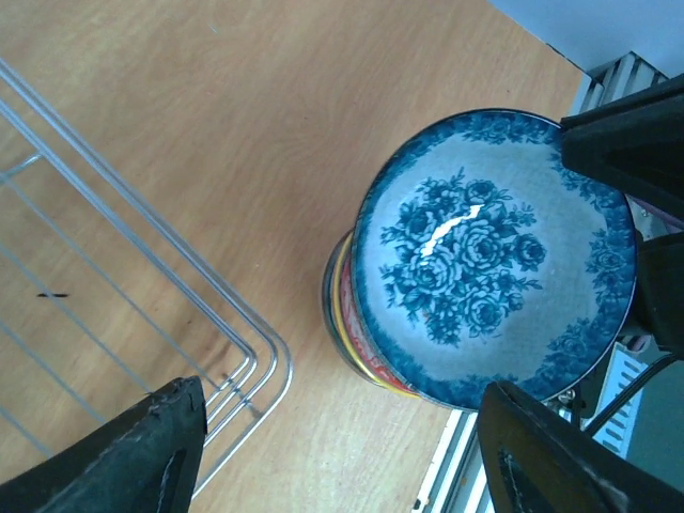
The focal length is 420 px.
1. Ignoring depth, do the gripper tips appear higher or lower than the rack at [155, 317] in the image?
Lower.
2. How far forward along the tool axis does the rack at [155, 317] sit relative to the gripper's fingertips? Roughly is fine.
17cm.
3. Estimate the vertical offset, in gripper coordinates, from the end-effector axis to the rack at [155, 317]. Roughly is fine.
Down by 10cm.
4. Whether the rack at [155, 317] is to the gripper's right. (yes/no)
No.
